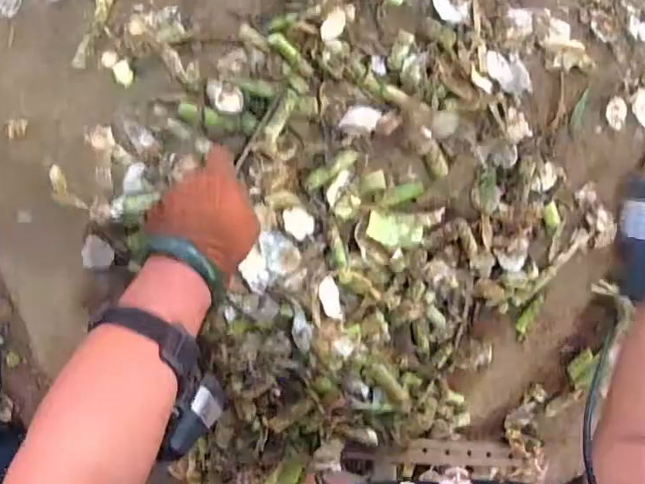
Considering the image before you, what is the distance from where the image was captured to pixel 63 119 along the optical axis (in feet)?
1.524

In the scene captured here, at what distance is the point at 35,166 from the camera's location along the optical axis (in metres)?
0.476

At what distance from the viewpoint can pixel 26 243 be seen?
51.3 centimetres

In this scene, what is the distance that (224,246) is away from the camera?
0.401m

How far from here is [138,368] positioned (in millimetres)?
289

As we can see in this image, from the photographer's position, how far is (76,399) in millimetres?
246

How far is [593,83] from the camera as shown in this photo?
0.482 m

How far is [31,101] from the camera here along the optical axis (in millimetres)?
460

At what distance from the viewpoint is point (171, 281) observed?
36.6 centimetres
